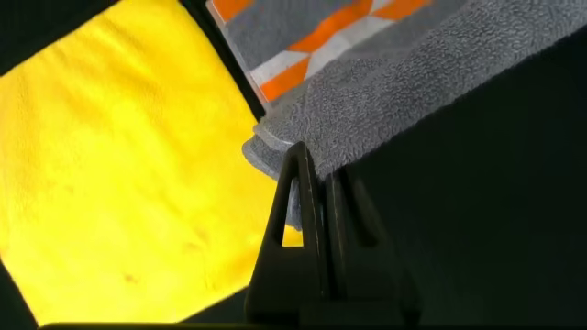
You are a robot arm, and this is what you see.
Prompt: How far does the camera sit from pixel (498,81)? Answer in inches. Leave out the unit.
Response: 9.8

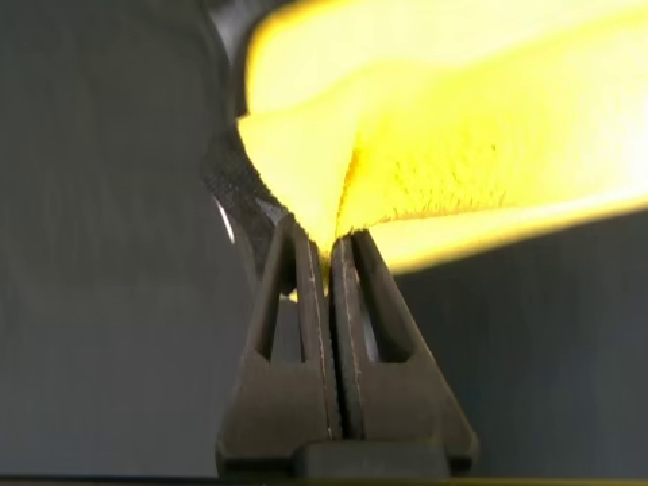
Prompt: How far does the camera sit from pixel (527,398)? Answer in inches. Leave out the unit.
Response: 9.8

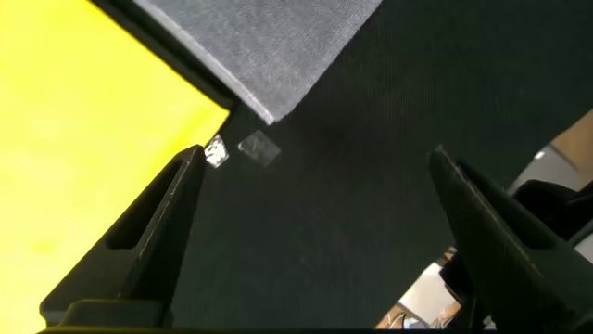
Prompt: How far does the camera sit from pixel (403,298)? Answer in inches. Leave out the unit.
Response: 10.5

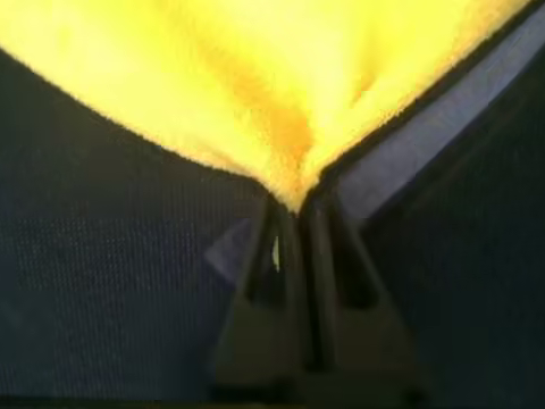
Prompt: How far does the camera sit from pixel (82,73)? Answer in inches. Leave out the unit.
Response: 4.3

